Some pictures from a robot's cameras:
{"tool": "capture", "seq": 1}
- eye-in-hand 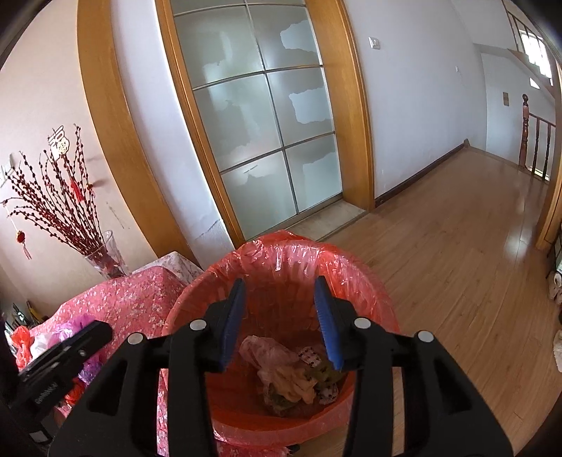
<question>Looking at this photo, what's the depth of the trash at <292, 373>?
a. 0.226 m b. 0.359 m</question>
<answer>b</answer>
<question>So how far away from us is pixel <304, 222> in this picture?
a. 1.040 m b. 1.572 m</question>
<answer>b</answer>
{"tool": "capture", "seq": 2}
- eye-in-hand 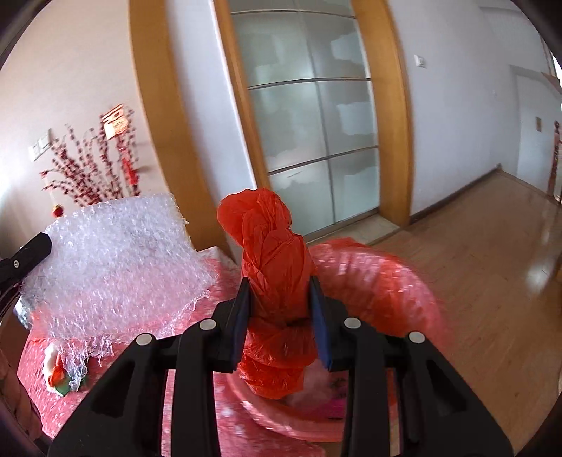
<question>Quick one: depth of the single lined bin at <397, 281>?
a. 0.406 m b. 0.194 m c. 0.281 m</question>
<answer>c</answer>
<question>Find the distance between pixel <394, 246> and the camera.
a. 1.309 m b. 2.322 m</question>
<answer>a</answer>
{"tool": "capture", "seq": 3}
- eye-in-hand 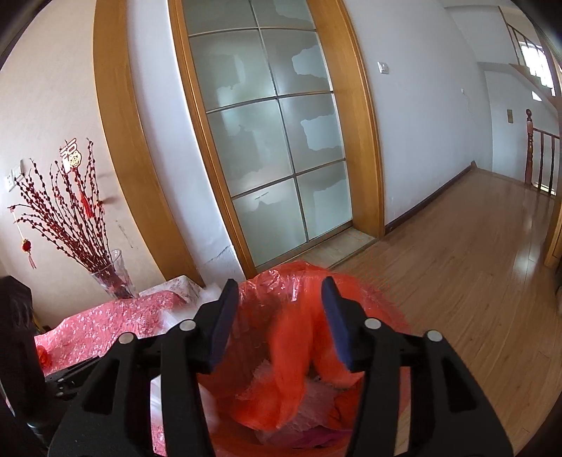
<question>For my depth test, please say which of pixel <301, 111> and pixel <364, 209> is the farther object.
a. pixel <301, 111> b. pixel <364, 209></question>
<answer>b</answer>
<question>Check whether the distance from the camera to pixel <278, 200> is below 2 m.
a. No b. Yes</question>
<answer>b</answer>
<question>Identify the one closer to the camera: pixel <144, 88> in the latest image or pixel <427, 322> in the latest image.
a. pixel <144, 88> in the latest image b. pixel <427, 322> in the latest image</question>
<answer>a</answer>
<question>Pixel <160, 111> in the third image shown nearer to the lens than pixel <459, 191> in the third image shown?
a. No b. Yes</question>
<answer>b</answer>
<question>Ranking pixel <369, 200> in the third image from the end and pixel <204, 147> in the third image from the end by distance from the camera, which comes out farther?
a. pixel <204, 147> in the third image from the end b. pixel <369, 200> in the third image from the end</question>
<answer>b</answer>
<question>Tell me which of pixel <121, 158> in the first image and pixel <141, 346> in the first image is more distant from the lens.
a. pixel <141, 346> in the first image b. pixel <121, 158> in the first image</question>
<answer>b</answer>
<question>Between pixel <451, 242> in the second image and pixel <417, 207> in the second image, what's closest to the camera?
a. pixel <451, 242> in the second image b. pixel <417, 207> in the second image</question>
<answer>a</answer>
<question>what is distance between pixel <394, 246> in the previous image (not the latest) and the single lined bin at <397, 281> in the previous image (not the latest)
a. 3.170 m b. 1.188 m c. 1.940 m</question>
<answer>b</answer>
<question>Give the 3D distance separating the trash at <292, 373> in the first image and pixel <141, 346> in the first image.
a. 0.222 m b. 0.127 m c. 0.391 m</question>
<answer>c</answer>
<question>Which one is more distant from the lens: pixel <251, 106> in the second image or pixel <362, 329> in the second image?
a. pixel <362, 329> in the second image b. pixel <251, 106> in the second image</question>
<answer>b</answer>
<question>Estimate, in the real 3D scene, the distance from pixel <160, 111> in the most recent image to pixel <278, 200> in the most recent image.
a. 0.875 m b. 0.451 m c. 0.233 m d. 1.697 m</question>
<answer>a</answer>
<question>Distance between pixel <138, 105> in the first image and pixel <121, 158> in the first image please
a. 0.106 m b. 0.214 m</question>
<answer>b</answer>
